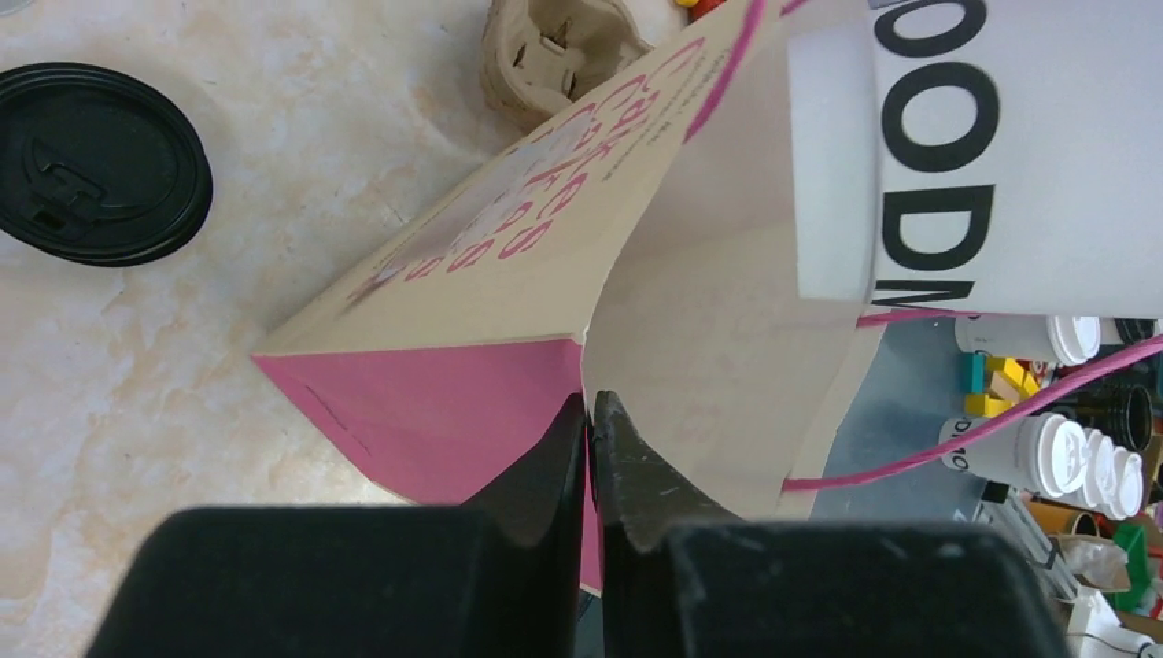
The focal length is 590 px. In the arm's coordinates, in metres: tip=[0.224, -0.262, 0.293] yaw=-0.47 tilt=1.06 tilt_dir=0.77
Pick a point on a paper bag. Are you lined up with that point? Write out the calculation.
Paper bag: at (543, 315)
Where the gripper would land if lowered vertically: (379, 396)
Gap right in the image ≈ -0.017 m (measured in the arm's xy plane; from this camera angle, the point appears right of the landing spot)
Gap up in the image ≈ 0.020 m
Image right, in the arm's axes = (cos(yaw), sin(yaw)) = (cos(-0.47), sin(-0.47)) = (0.892, -0.453)
Image up, in the arm's axes = (-sin(yaw), cos(yaw)) = (0.453, 0.892)
Move = gap right × image right + gap up × image up = -0.017 × (0.892, -0.453) + 0.020 × (0.453, 0.892) = (-0.006, 0.026) m
Target = tip + move = (0.224, -0.262) + (-0.006, 0.026) = (0.218, -0.236) m
Length of the move = √((-0.006)² + 0.026²) = 0.027 m
Lined up (within 0.02 m)? 0.027 ≥ 0.02, so no
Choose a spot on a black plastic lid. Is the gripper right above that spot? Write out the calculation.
Black plastic lid: at (107, 188)
Where the gripper would land if lowered vertically: (379, 396)
Gap right in the image ≈ -0.141 m
Gap up in the image ≈ 0.101 m
Image right, in the arm's axes = (cos(yaw), sin(yaw)) = (cos(-0.47), sin(-0.47)) = (0.892, -0.453)
Image up, in the arm's axes = (-sin(yaw), cos(yaw)) = (0.453, 0.892)
Move = gap right × image right + gap up × image up = -0.141 × (0.892, -0.453) + 0.101 × (0.453, 0.892) = (-0.080, 0.154) m
Target = tip + move = (0.224, -0.262) + (-0.080, 0.154) = (0.144, -0.108) m
Length of the move = √((-0.080)² + 0.154²) = 0.174 m
Lined up (within 0.02 m)? 0.174 ≥ 0.02, so no
